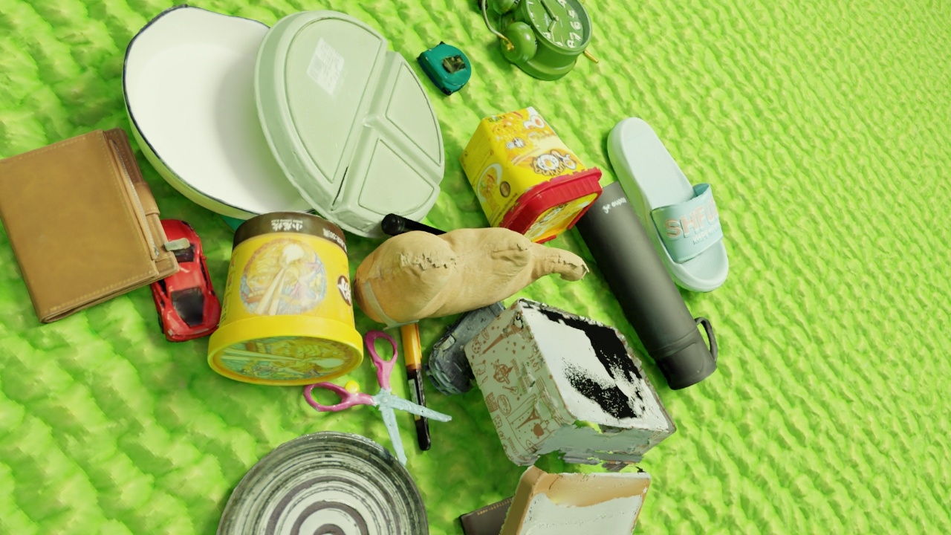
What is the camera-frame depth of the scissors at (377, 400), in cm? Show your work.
Opposite edges: (369, 330), (447, 421)
Physical size across the view ≈ 10.8 cm
Size in the image = √((447 - 369)² + (421 - 330)²) = 120 px
Focal length ≈ 680 px
Depth = focal length × physical size / size in the image = 680 × 10.8 / 120 = 61.2 cm
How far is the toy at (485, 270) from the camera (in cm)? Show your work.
Opposite edges: (358, 305), (582, 258)
Physical size across the view ≈ 21.2 cm
Size in the image = √((582 - 358)² + (305 - 258)²) = 229 px
Depth = focal length × physical size / size in the image = 680 × 21.2 / 229 = 63.0 cm
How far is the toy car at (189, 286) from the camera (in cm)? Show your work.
Opposite edges: (164, 219), (194, 339)
Physical size across the view ≈ 10.2 cm
Size in the image = √((194 - 164)² + (339 - 219)²) = 124 px
Depth = focal length × physical size / size in the image = 680 × 10.2 / 124 = 55.9 cm
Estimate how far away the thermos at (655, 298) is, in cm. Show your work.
Opposite edges: (594, 203), (704, 379)
Physical size across the view ≈ 24.2 cm
Size in the image = √((704 - 594)² + (379 - 203)²) = 208 px
Depth = focal length × physical size / size in the image = 680 × 24.2 / 208 = 79.1 cm
